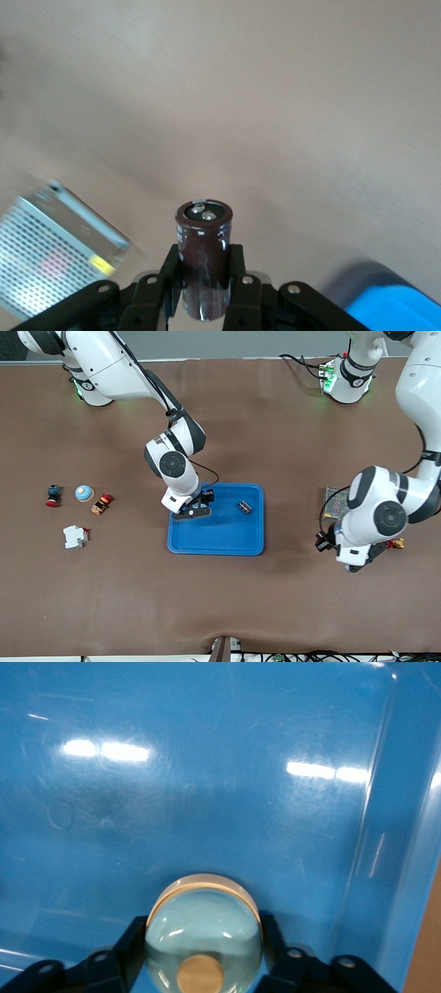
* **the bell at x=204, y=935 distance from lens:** 12 centimeters
